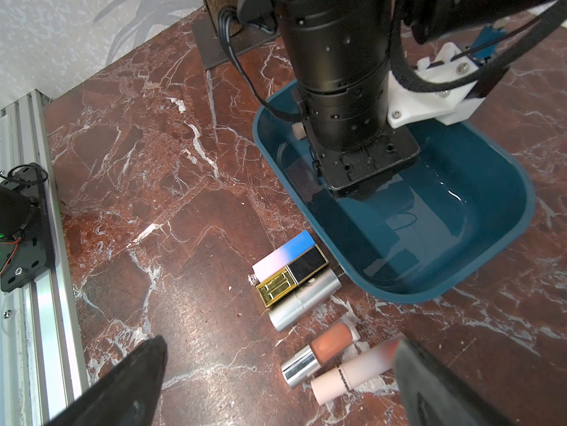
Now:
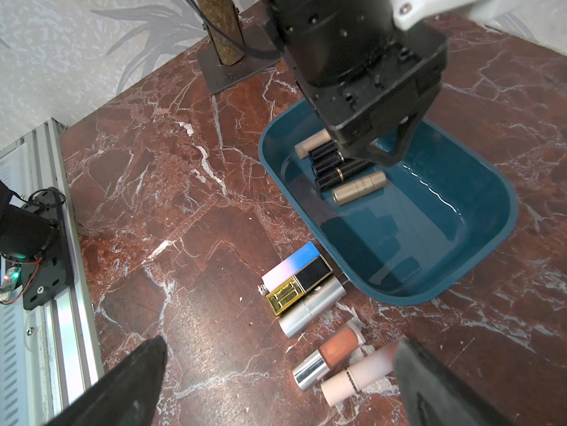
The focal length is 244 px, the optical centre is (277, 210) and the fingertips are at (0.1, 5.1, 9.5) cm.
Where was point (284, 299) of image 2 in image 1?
[275, 291]
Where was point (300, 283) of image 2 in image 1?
[293, 274]
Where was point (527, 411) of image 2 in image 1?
[528, 416]
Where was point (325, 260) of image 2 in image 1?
[320, 250]
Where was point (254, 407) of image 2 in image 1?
[240, 402]
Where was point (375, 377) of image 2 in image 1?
[369, 376]
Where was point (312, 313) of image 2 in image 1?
[304, 306]
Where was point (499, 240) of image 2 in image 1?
[512, 237]
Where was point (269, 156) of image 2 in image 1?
[265, 137]
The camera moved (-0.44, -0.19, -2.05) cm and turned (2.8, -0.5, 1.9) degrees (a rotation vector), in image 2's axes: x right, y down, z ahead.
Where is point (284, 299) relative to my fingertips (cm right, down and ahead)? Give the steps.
In image 1: (275, 291)
Lens distortion: small
Corrected for the turn = (275, 291) rotated by (-2.8, 0.5, -1.9) degrees = (280, 304)
Shift in y = 304 − 299 = 5 px, too small to triangulate
Depth ≈ 25.9 cm
Right of the camera ≈ 0.7 cm
Down from the camera ≈ 8.8 cm
Offset = (right, down, depth) − fingertips = (0.7, 8.8, 25.9) − (0.1, 5.1, 9.5) = (0.6, 3.7, 16.4) cm
Between the fingers? no
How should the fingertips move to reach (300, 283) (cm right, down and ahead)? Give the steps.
In image 1: (293, 274)
Lens distortion: small
Corrected for the turn = (293, 274) rotated by (-2.8, 0.5, -1.9) degrees = (298, 286)
Shift in y = 286 − 283 = 3 px, too small to triangulate
Depth ≈ 26.2 cm
Right of the camera ≈ 2.5 cm
Down from the camera ≈ 7.3 cm
Offset = (right, down, depth) − fingertips = (2.5, 7.3, 26.2) − (0.1, 5.1, 9.5) = (2.4, 2.2, 16.7) cm
Between the fingers? no
